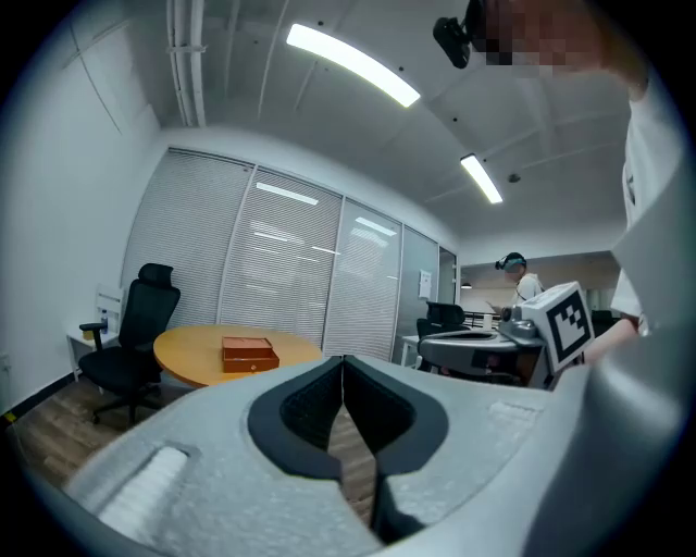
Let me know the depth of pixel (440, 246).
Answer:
10.2 feet
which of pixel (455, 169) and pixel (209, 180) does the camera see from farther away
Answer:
pixel (455, 169)
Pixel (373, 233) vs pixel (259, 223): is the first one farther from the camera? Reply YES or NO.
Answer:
YES
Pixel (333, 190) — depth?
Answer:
6.2 feet
